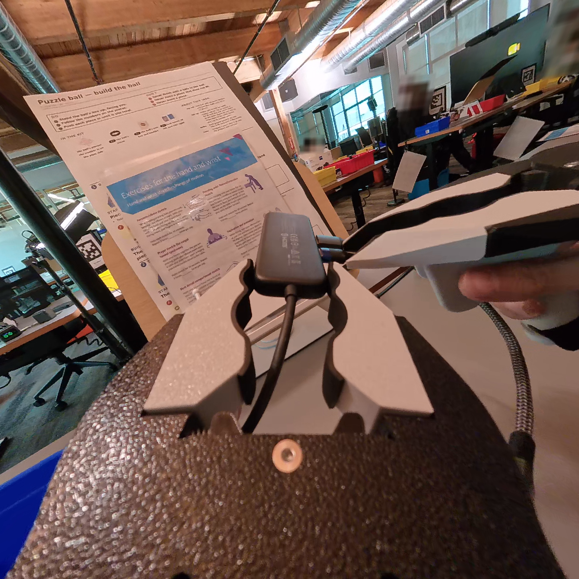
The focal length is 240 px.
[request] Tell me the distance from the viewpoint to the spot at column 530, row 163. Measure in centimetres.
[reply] 14.1cm
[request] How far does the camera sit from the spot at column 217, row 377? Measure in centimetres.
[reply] 7.0cm
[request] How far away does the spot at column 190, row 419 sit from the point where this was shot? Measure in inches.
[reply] 2.4in
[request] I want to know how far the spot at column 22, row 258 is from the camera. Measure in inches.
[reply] 171.2in
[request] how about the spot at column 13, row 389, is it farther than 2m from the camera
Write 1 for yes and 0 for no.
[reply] 1
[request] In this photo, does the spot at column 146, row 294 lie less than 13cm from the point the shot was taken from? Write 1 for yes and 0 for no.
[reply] 0
